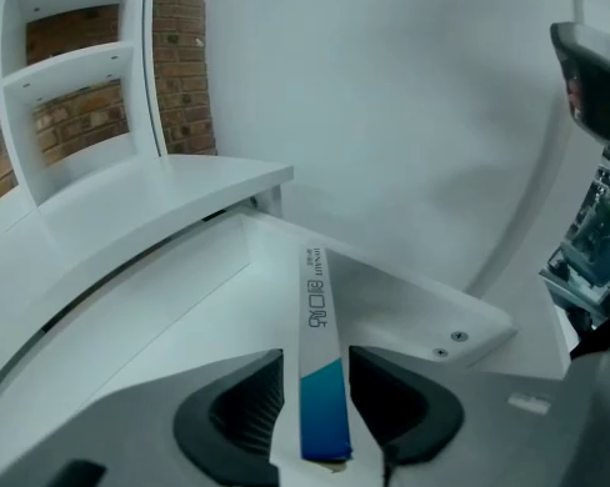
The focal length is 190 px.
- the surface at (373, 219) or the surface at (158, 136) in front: surface at (158, 136)
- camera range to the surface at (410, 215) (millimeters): 439
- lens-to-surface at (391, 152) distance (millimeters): 397
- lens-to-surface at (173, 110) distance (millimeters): 530
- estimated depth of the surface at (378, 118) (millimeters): 374
